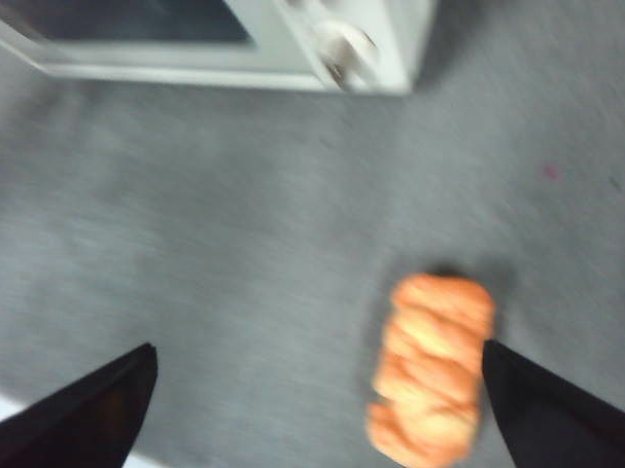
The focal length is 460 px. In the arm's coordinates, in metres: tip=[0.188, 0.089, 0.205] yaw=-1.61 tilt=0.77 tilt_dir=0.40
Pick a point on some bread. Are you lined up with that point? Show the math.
Bread: pixel (432, 369)
Going straight down, the gripper lands at: (420, 377)
Gap right in the image ≈ 0.007 m
Gap up in the image ≈ 0.004 m
Image right, in the arm's axes = (cos(yaw), sin(yaw)) = (cos(-1.61), sin(-1.61)) = (-0.039, -0.999)
Image up, in the arm's axes = (-sin(yaw), cos(yaw)) = (0.999, -0.039)
Move = gap right × image right + gap up × image up = 0.007 × (-0.039, -0.999) + 0.004 × (0.999, -0.039) = (0.004, -0.007) m
New position = tip + move = (0.188, 0.089) + (0.004, -0.007) = (0.192, 0.082) m
Distance to move = √(0.004² + (-0.007)²) = 0.008 m
Lined up (within 0.02 m)? 0.008 < 0.02, so yes
